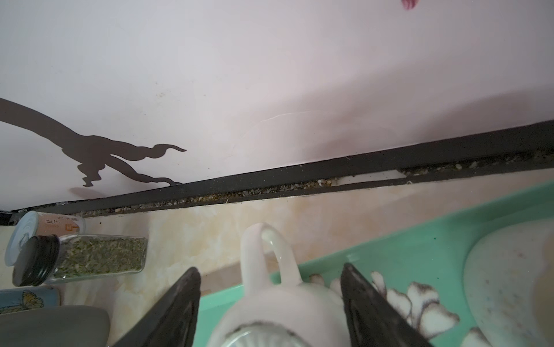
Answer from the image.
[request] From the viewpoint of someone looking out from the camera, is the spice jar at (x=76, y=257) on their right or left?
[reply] left
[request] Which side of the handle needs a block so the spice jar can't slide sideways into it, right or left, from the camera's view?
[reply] left
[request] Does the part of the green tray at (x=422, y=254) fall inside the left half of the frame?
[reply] no
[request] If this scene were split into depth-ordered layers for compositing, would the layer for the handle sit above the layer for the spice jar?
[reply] yes
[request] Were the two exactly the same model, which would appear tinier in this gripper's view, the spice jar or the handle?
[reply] the spice jar
